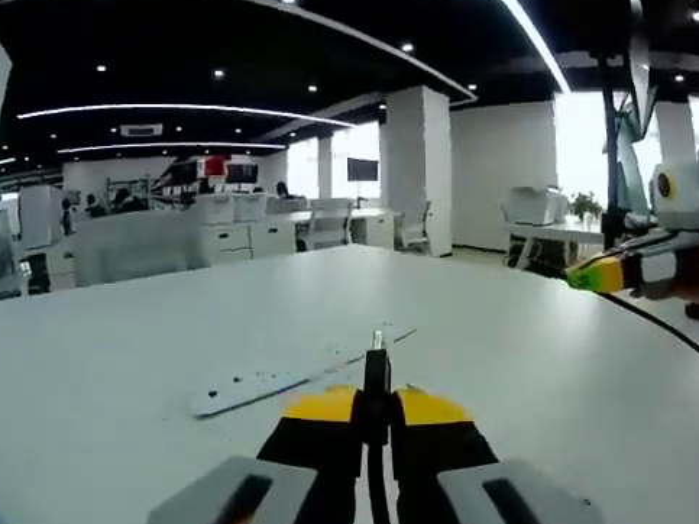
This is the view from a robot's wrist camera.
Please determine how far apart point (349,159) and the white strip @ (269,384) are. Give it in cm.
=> 462.3 cm
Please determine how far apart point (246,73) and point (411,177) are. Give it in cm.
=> 290.5 cm
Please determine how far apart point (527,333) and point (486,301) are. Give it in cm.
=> 14.2 cm
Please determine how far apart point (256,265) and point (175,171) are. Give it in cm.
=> 451.1 cm
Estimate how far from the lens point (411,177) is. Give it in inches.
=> 166.7 in
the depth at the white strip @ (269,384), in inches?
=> 11.2 in
